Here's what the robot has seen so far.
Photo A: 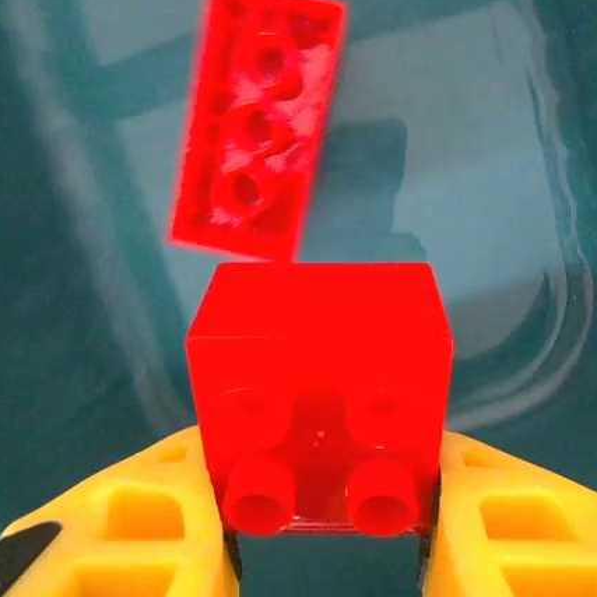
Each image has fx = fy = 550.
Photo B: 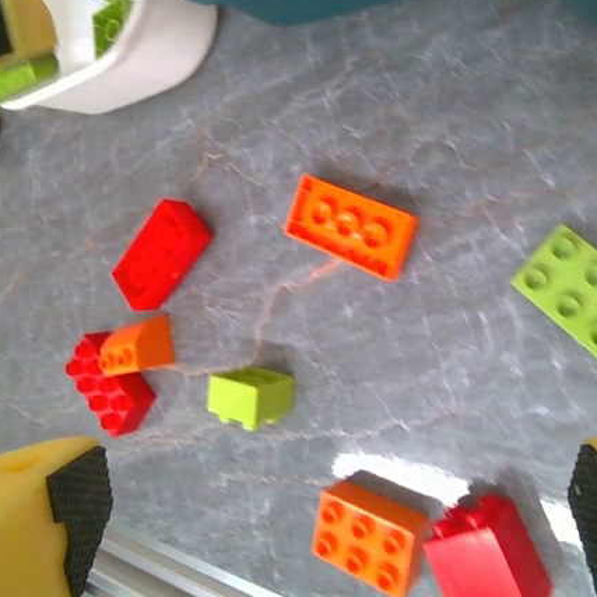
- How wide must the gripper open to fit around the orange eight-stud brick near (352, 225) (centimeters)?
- Around 3.2 centimetres.
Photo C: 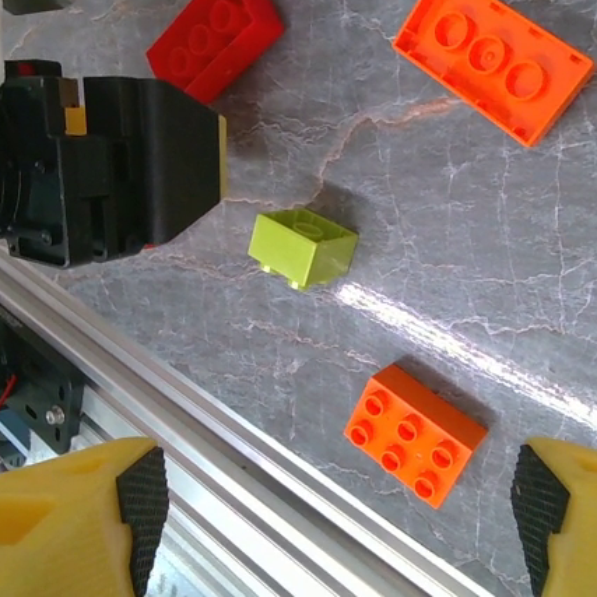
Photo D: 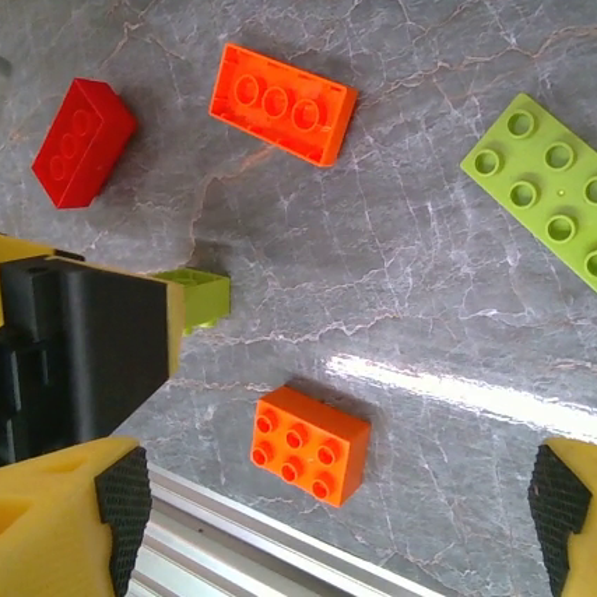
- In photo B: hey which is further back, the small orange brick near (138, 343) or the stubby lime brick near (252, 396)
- The small orange brick.
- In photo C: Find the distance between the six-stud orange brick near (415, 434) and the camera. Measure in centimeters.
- Around 20.7 centimetres.
